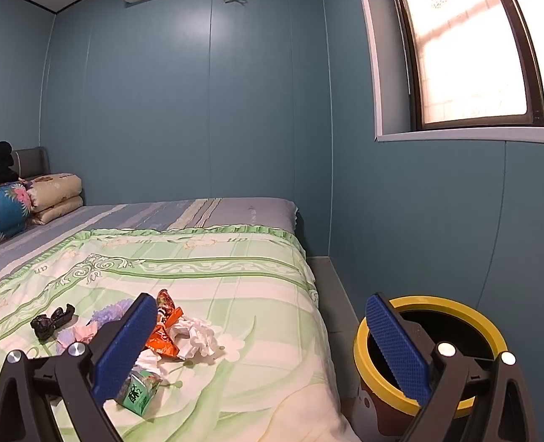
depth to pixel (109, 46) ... 148.5 centimetres.
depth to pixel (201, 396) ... 26.5 centimetres.
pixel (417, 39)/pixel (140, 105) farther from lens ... Pixel (140, 105).
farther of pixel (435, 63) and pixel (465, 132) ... Pixel (435, 63).
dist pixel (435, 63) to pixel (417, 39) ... 17.5 centimetres.
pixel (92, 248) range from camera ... 79.1 centimetres.
